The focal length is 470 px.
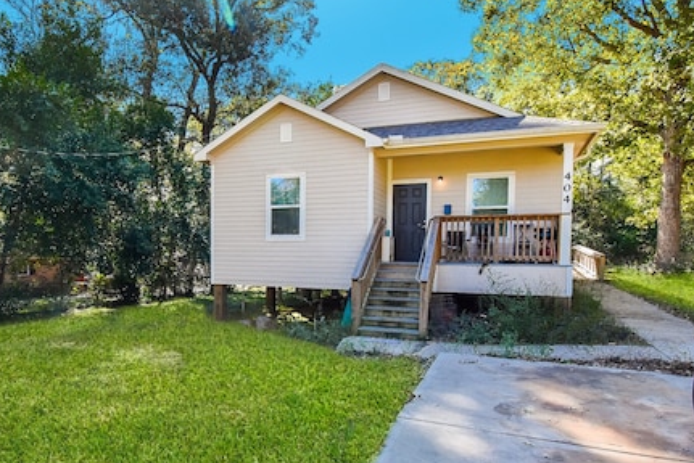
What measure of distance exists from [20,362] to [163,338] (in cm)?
217

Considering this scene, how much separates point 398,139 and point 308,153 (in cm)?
181

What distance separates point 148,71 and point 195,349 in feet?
48.7

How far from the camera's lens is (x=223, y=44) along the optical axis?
18042mm

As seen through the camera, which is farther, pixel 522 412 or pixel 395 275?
pixel 395 275

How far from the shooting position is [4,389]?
5104mm

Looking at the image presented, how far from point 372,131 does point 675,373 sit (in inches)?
304

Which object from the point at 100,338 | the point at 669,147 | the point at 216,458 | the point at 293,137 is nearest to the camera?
the point at 216,458

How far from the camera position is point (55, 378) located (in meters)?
5.53

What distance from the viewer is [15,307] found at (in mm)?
11152

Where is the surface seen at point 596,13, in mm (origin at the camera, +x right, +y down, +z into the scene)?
(7939, -6906, 16380)

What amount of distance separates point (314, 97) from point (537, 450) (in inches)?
740

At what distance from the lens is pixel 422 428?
3.92 m

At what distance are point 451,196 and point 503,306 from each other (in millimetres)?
2872

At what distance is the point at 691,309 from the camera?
9.99 m

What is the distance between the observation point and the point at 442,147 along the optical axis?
9488 mm

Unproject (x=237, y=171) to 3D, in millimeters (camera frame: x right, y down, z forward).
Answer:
(-2379, -1272, 10179)

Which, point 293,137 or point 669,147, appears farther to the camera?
point 669,147

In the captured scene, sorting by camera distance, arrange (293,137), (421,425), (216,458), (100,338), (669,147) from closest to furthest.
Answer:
(216,458), (421,425), (100,338), (293,137), (669,147)

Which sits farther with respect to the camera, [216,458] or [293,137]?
[293,137]

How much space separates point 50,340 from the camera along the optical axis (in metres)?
7.98

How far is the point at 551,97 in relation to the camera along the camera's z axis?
55.7 ft

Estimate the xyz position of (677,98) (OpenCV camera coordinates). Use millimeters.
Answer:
(8368, -3317, 12944)
